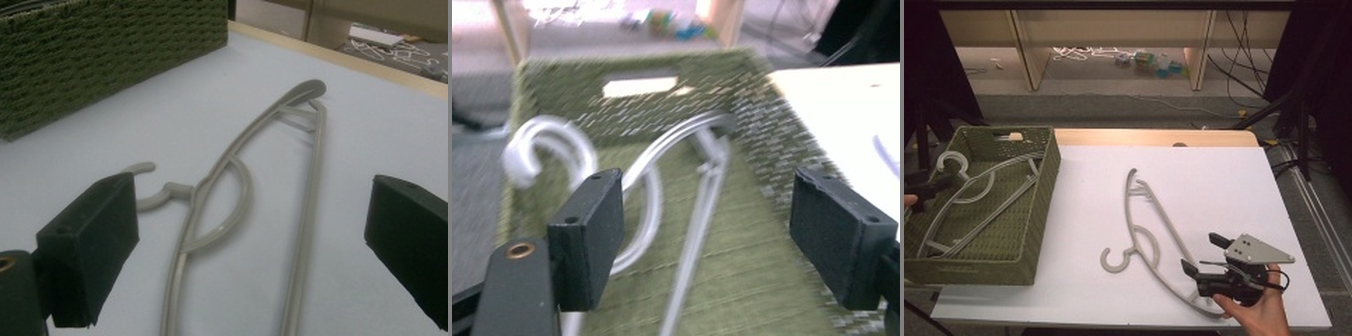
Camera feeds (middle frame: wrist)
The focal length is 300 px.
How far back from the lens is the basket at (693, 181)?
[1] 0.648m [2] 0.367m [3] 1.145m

[2] 0.367m

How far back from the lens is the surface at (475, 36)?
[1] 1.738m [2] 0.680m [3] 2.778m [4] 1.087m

[1] 1.738m

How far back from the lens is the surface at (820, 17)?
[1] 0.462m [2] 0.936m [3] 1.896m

[3] 1.896m

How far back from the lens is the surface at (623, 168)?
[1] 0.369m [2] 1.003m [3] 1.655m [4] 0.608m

[1] 0.369m

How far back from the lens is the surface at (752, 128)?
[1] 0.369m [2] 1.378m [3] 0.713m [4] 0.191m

[1] 0.369m

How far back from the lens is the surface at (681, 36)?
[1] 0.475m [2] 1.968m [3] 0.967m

[2] 1.968m

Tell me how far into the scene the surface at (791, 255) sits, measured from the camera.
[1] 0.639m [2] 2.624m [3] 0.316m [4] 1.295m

[3] 0.316m

